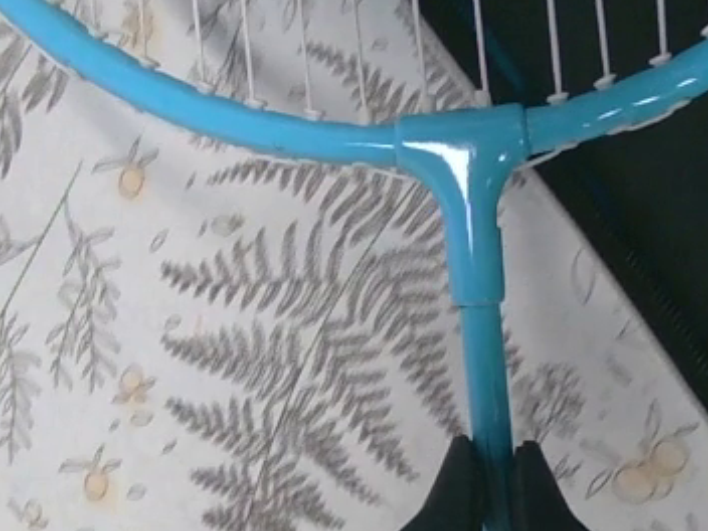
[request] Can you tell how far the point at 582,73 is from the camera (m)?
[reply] 0.195 metres
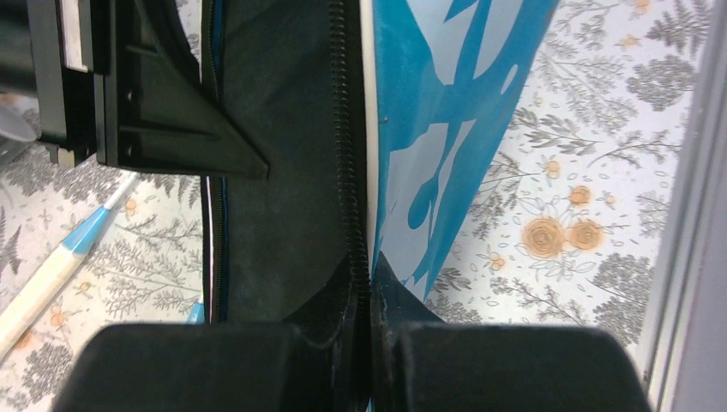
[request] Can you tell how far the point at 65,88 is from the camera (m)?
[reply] 0.163 metres
